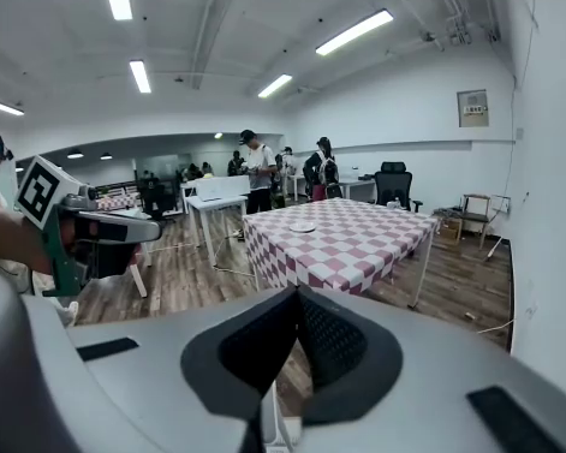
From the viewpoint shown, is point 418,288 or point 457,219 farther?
point 457,219

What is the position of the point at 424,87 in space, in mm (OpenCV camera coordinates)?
(2306, -2214, 1905)

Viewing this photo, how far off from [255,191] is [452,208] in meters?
3.014

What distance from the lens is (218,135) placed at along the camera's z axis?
15.780 feet

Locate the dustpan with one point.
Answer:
(269, 421)

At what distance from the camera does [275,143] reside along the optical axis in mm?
5687

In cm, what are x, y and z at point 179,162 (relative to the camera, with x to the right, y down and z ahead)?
(-291.3, -168.9, 453.3)

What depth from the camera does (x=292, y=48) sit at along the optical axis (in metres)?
2.456

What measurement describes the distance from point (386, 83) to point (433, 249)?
9.909ft

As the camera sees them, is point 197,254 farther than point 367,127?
No

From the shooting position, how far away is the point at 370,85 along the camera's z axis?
105.55 inches

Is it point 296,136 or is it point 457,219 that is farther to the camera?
point 296,136

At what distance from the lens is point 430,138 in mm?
2175

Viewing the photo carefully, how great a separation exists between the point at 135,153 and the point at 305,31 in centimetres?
488.8

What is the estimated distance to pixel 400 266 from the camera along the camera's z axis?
5.758 ft

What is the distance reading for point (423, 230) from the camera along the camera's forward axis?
2.752 ft

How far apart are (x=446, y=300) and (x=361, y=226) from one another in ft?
3.708

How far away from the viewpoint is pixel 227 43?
7.369 ft
